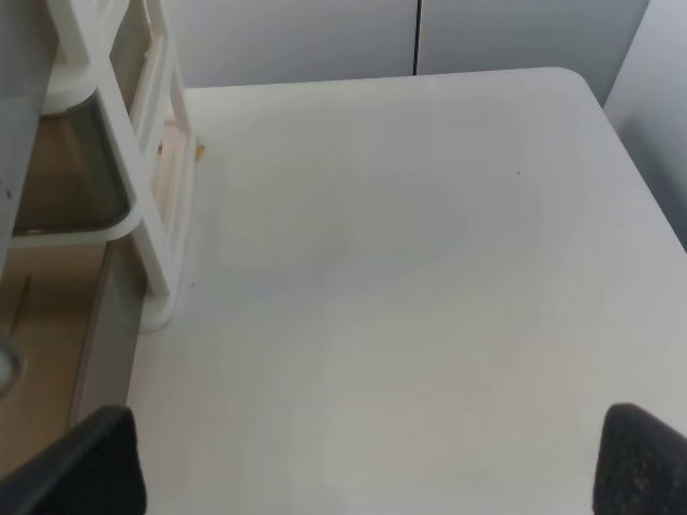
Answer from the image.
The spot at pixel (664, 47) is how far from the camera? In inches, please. About 25.8 in
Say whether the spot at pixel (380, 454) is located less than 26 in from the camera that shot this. Yes
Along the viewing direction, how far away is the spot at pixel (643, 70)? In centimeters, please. About 69.4 cm
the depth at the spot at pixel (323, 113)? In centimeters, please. About 59.8 cm
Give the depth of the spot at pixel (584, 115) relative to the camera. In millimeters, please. About 599 mm
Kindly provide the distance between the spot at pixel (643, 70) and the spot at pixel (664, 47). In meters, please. About 0.040 m
